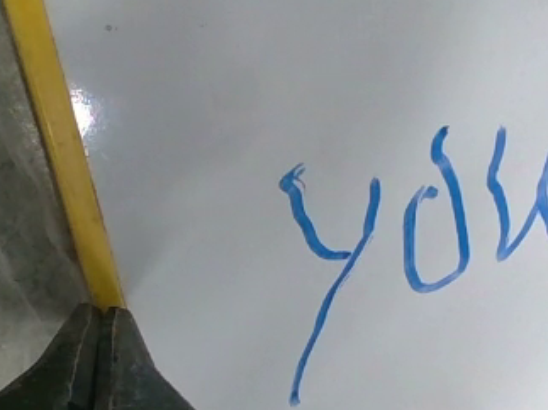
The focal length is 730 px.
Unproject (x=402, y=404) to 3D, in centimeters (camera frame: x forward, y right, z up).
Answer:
(20.8, 3.4, -5.5)

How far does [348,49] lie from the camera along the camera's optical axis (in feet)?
0.489

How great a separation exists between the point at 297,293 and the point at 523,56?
0.071 meters

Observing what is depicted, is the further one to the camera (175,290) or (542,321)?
(542,321)

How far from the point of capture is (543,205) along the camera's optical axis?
19.7 centimetres

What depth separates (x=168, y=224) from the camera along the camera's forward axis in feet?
0.481

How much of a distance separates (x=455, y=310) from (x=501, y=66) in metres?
0.065

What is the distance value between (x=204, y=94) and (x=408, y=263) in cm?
7.2

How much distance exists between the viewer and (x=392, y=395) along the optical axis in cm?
20.4

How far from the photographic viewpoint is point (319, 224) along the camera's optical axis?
165mm

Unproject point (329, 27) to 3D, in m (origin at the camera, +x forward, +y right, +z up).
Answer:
(0.145, 0.010, 0.034)

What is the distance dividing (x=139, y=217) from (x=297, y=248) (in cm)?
3.9

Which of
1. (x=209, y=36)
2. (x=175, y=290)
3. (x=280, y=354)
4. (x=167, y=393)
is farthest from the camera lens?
(x=280, y=354)

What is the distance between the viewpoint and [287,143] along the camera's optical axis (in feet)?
0.498

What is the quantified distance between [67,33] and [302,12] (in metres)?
0.045

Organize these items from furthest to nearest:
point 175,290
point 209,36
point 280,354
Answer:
point 280,354, point 175,290, point 209,36

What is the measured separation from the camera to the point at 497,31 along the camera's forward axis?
0.542ft

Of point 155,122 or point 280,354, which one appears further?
point 280,354

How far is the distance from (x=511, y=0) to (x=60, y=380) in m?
0.121

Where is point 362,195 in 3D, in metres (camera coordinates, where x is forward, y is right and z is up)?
(0.167, 0.018, 0.002)

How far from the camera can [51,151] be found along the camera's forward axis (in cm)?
12.8

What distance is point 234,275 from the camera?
160 mm
